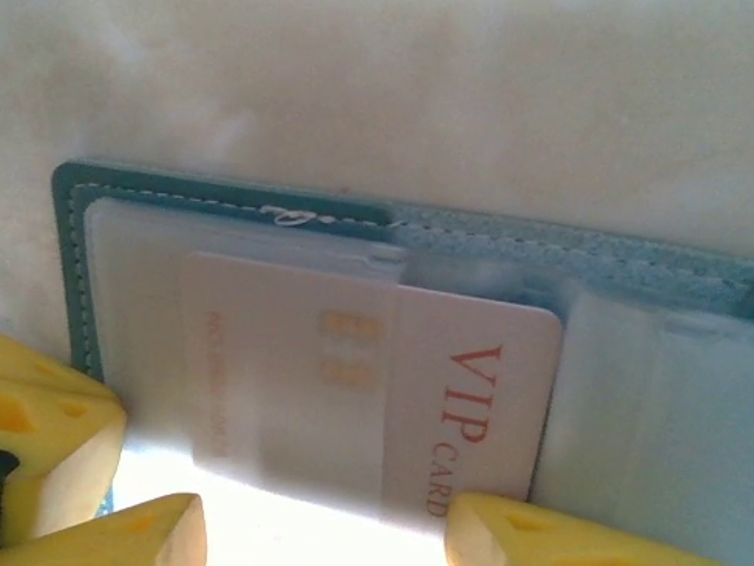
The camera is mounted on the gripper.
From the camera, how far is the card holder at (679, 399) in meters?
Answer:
About 0.073m from the camera.
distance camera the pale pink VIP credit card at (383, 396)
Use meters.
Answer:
0.088m or so.
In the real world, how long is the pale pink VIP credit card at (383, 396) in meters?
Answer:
0.055m, roughly.
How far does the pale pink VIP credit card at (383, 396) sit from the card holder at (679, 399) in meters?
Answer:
Roughly 0.038m.
